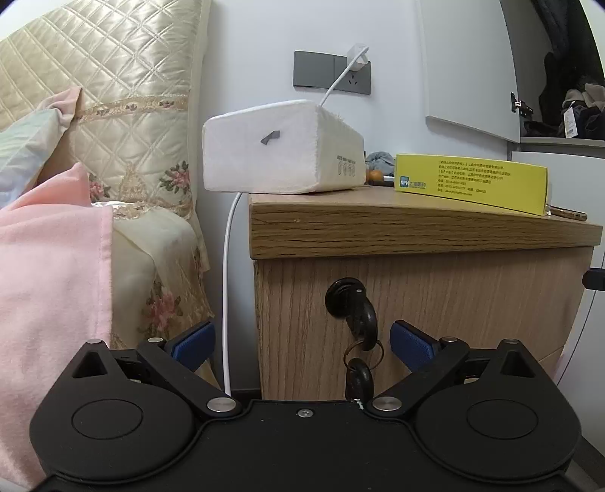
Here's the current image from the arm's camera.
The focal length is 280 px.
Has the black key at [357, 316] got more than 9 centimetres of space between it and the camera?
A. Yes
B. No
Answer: A.
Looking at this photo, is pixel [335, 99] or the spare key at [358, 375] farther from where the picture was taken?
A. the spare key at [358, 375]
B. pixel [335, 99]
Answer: B.
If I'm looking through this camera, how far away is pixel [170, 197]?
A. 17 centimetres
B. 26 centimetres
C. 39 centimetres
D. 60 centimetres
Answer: C.
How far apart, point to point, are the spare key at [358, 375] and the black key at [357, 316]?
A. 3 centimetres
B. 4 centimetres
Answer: A.
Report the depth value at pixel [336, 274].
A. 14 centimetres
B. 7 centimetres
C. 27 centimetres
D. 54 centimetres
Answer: A.
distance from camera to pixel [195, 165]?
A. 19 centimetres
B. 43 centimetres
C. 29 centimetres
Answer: B.
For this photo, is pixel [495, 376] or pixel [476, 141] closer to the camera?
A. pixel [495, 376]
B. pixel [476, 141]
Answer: A.
